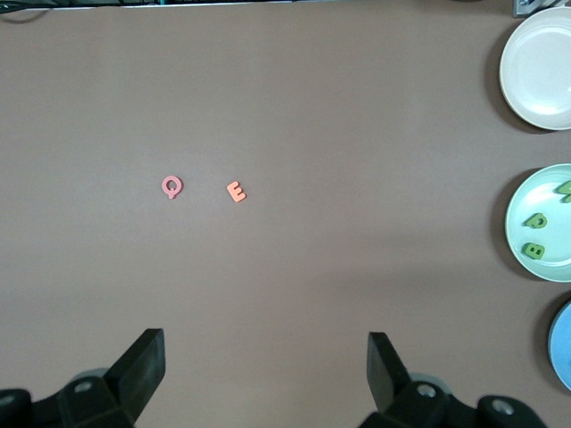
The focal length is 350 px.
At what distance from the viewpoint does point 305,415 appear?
60.4 cm

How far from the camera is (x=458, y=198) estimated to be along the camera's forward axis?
23.38 inches

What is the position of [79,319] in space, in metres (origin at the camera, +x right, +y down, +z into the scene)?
(-0.364, 0.178, 0.598)

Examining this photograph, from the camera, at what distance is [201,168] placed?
1.939 ft

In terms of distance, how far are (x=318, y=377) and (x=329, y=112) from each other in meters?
0.459

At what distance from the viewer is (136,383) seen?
12.3 centimetres

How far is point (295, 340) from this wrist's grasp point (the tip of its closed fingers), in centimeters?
46.2

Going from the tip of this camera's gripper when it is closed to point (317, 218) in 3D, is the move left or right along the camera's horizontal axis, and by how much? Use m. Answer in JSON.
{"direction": "right", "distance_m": 0.060}

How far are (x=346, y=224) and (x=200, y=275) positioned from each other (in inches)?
10.52

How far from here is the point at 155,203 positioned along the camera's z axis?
592 millimetres

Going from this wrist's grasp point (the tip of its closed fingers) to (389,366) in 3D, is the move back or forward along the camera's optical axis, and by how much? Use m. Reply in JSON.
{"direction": "back", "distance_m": 0.044}

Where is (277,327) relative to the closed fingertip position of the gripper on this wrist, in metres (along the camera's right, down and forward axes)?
(-0.008, 0.128, 0.435)

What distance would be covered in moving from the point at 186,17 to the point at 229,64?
0.109m

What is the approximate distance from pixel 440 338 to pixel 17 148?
80.3 cm

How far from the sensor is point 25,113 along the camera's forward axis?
23.13 inches

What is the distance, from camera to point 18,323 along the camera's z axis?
0.598 m

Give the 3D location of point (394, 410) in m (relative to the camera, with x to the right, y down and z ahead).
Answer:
(0.029, 0.052, 0.093)

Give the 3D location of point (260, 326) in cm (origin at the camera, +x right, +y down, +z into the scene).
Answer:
(-4.7, 18.9, 59.9)

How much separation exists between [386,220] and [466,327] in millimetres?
235

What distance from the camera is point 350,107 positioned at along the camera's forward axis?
23.18 inches

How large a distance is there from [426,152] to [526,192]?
0.599 ft

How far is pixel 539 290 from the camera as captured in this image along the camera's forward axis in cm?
59.9
